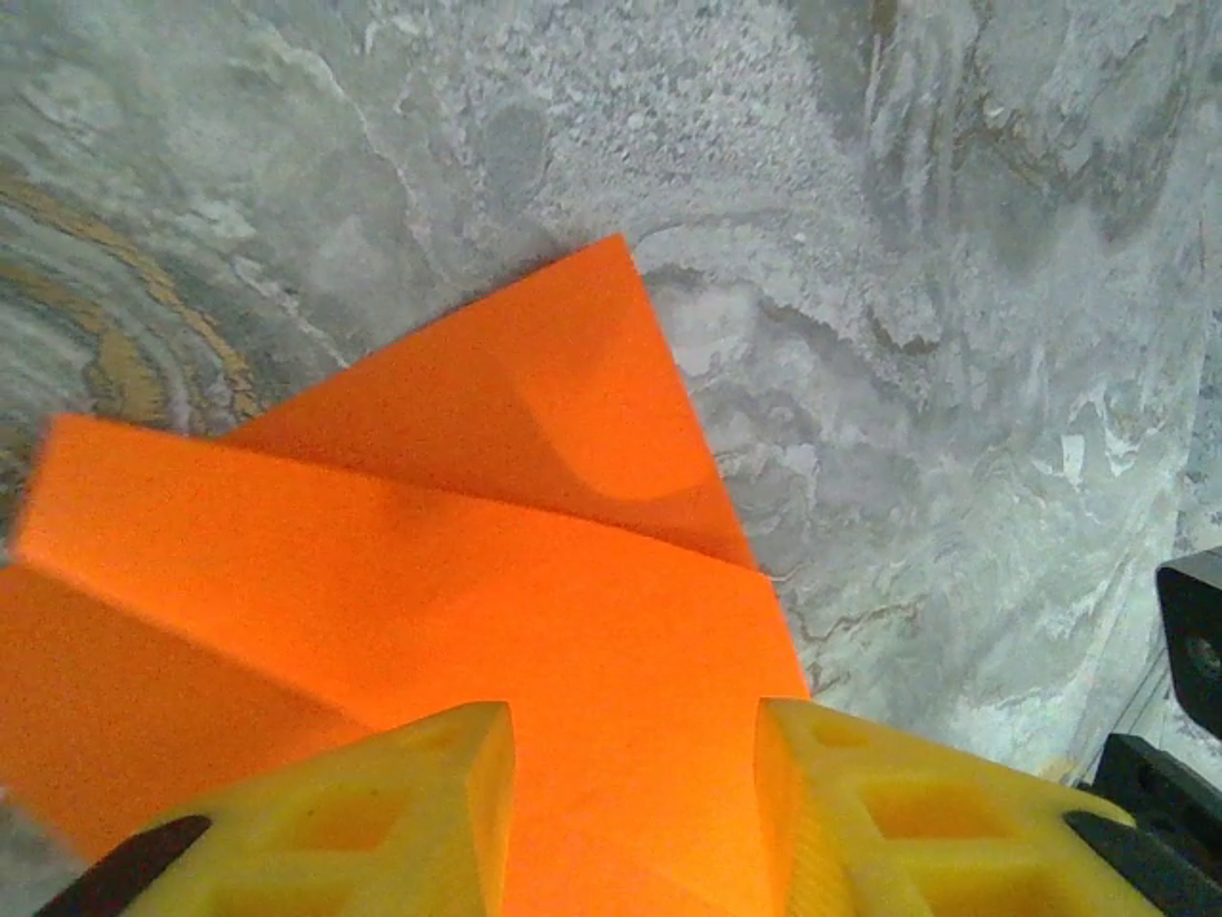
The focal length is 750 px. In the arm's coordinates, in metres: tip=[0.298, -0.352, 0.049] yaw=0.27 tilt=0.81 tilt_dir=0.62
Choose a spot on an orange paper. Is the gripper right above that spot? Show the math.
Orange paper: pixel (485, 516)
Where the gripper would land: (493, 662)
Gap right in the image ≈ -0.001 m
Gap up in the image ≈ 0.023 m
Image right, in the arm's axes = (cos(yaw), sin(yaw)) = (cos(0.27), sin(0.27)) = (0.964, 0.267)
Image up, in the arm's axes = (-sin(yaw), cos(yaw)) = (-0.267, 0.964)
Move = gap right × image right + gap up × image up = -0.001 × (0.964, 0.267) + 0.023 × (-0.267, 0.964) = (-0.007, 0.022) m
Goal = tip + move = (0.298, -0.352) + (-0.007, 0.022) = (0.291, -0.330) m
Length of the move = √((-0.007)² + 0.022²) = 0.023 m
Lined up (within 0.02 m)? 0.023 ≥ 0.02, so no
